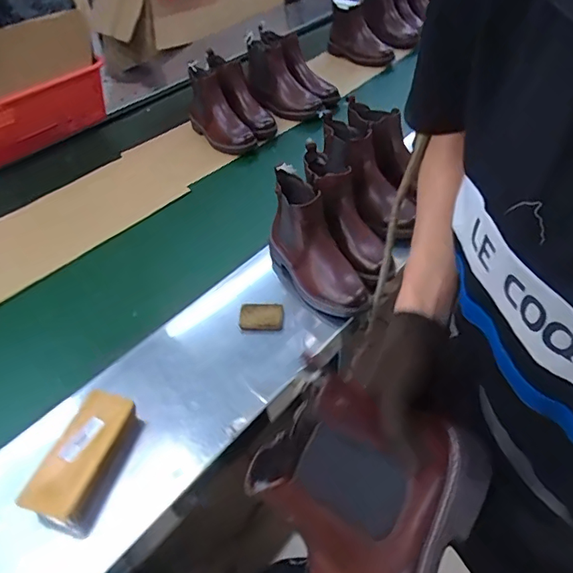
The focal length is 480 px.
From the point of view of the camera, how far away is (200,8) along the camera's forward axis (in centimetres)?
151.6

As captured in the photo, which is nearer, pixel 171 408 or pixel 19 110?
pixel 171 408

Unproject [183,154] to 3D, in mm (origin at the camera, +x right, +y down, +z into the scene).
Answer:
(-275, -350, 1276)

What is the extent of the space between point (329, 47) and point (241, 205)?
2.524 feet

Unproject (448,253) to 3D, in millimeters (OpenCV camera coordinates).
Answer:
(144, -30, 427)

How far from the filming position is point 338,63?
56.53 inches

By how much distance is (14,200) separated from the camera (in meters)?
1.212

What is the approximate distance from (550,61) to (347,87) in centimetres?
122.0

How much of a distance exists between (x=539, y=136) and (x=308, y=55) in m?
1.452

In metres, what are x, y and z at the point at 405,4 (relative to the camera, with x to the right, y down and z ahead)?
(0.381, -0.899, 1.526)

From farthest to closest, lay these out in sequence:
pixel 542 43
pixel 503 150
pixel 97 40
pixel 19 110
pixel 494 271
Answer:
pixel 97 40 > pixel 19 110 > pixel 494 271 > pixel 503 150 > pixel 542 43

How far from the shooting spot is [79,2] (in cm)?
105.7

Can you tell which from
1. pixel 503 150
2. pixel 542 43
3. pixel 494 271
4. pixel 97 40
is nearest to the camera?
pixel 542 43

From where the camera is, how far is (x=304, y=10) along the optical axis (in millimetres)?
1864

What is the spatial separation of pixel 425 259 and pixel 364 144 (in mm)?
482

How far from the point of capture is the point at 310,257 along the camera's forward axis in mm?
765

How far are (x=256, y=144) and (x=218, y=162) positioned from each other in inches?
8.61

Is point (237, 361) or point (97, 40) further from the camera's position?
point (97, 40)

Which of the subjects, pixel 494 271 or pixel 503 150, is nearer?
pixel 503 150

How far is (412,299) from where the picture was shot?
0.421 metres

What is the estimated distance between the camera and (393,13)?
4.932 ft

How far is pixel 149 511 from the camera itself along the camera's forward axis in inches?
23.01

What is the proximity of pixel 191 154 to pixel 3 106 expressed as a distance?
1.441ft
